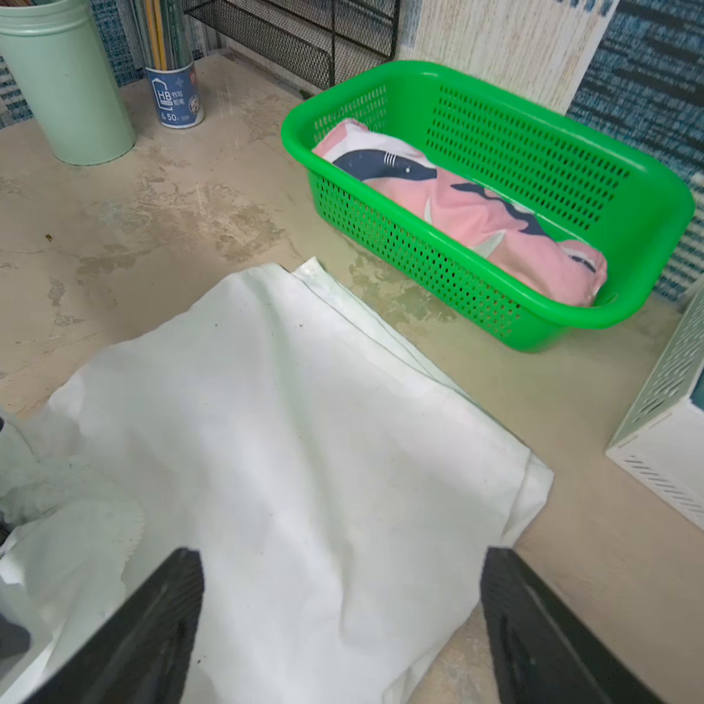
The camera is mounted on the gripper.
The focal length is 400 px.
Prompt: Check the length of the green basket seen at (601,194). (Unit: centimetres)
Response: It's about 38 centimetres long.

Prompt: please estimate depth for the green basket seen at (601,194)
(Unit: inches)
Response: Approximately 18 inches.

